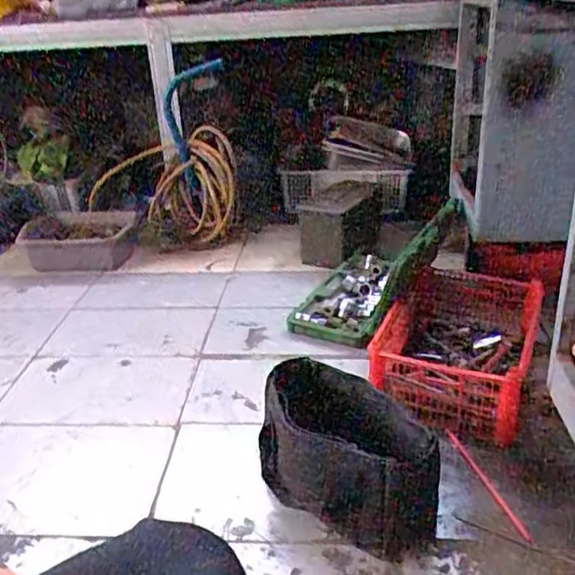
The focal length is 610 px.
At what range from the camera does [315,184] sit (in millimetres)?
1905

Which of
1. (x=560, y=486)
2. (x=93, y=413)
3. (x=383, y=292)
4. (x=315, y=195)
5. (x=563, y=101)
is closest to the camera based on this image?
(x=563, y=101)

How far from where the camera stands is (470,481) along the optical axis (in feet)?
3.468

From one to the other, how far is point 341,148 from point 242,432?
94.3 cm

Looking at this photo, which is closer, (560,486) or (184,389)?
(560,486)

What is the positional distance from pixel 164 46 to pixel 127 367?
0.916 m

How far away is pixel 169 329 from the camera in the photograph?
4.908 ft

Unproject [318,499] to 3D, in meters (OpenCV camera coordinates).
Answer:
(0.049, 0.335, 0.971)

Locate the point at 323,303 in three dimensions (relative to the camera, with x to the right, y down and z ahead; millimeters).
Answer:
(87, 40, 1479)

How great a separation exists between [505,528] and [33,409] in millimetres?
912

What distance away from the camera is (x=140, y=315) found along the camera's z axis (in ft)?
5.060

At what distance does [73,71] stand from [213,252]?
0.707 m

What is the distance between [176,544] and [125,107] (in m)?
1.691

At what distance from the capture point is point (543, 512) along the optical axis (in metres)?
1.001

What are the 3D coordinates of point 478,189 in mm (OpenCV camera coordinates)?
(423, -217, 1359)

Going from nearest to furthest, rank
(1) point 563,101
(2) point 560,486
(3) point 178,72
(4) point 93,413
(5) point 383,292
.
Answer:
1. (1) point 563,101
2. (2) point 560,486
3. (4) point 93,413
4. (5) point 383,292
5. (3) point 178,72

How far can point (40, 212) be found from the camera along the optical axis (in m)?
1.872

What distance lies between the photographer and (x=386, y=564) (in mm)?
905

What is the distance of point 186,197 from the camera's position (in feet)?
6.251

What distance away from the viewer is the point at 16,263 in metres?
1.843

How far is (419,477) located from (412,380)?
0.904ft

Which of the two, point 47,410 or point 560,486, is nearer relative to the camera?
point 560,486

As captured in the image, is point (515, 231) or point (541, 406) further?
point (515, 231)
